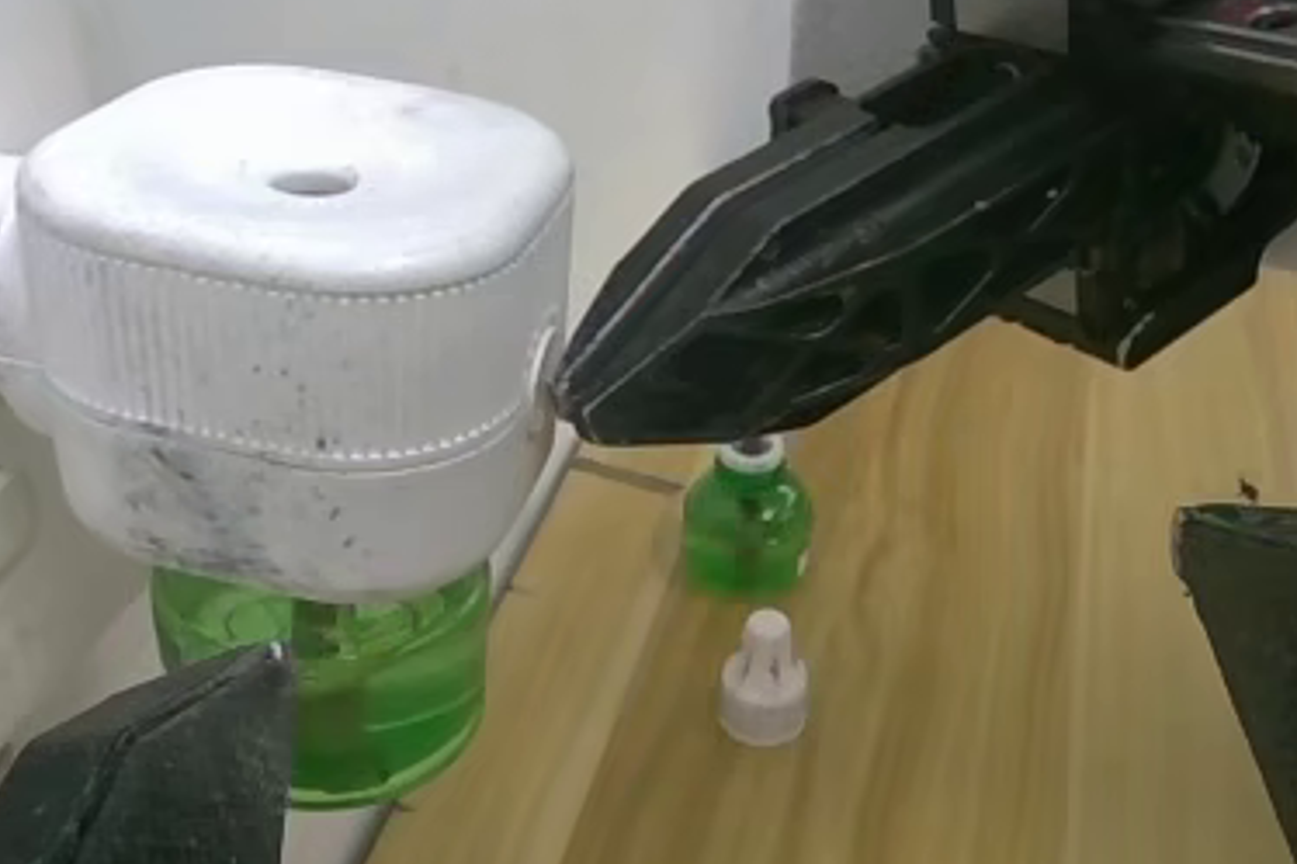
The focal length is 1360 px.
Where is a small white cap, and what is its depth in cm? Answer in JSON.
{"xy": [768, 685], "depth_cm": 45.3}
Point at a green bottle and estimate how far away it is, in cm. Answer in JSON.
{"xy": [743, 504], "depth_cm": 49.4}
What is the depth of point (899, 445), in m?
0.586
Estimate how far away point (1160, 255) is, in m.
0.174
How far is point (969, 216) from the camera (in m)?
0.151
